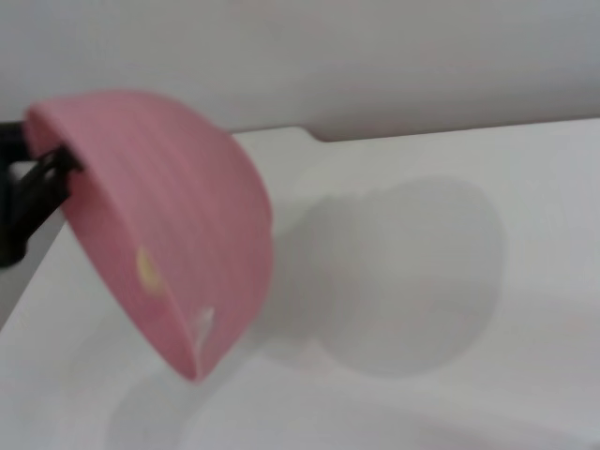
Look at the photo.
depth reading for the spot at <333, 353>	38.3 cm.
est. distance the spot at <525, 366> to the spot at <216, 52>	35.4 cm.
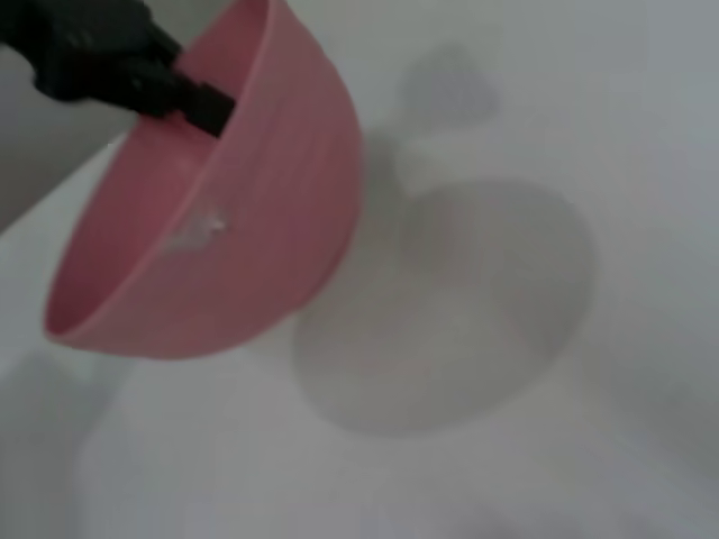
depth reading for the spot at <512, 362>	27.9 cm.
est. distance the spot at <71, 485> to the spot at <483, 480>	22.5 cm.
